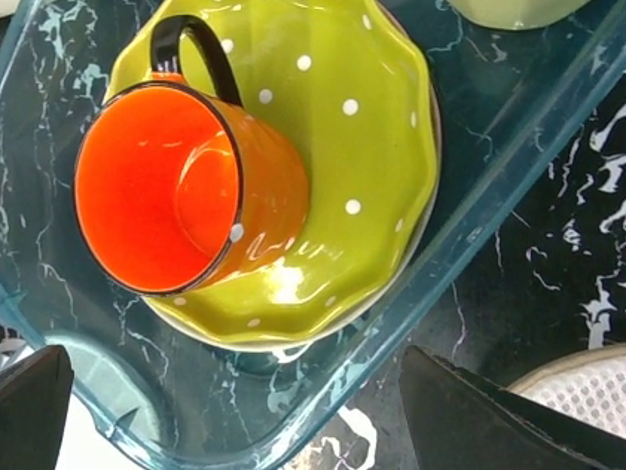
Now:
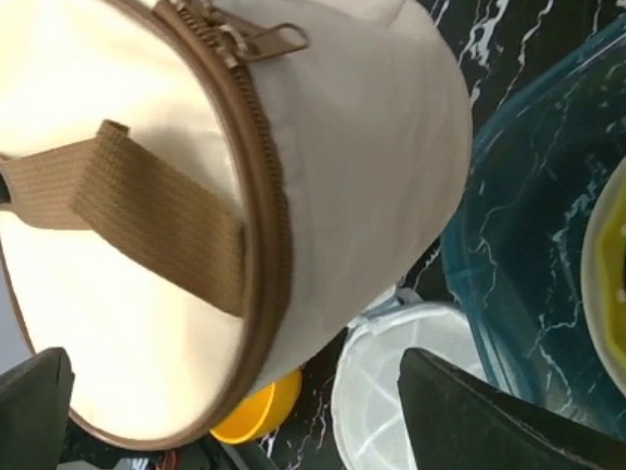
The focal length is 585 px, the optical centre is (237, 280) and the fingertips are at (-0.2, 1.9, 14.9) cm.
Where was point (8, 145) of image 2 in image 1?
out of view
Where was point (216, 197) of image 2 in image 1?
out of view
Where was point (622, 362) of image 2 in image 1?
[168, 311]
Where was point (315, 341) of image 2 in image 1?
out of view
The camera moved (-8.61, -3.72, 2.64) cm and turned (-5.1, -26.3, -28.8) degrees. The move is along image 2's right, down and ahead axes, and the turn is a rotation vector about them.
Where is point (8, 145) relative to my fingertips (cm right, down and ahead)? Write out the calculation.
In image 1: out of view, so can't triangulate
Depth by eye ~ 21.1 cm
Right of the camera = (x - centre x) * depth / focal length = (8 - 237) * 21.1 / 585 = -8.3 cm
Down from the camera = (y - centre y) * depth / focal length = (145 - 280) * 21.1 / 585 = -4.9 cm
Offset = (right, down, depth) - fingertips = (-8.3, -4.9, 21.1) - (-0.2, 1.9, 14.9) = (-8.1, -6.8, 6.2) cm
Would closing now pinch that exact spot? no
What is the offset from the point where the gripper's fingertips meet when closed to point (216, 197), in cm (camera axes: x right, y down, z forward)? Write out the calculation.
In image 1: out of view, so can't triangulate
Depth by eye ~ 14.0 cm
Right of the camera = (x - centre x) * depth / focal length = (216 - 237) * 14.0 / 585 = -0.5 cm
Down from the camera = (y - centre y) * depth / focal length = (197 - 280) * 14.0 / 585 = -2.0 cm
Offset = (right, down, depth) - fingertips = (-0.5, -2.0, 14.0) - (-0.2, 1.9, 14.9) = (-0.3, -3.9, -0.9) cm
Would closing now pinch that exact spot? no
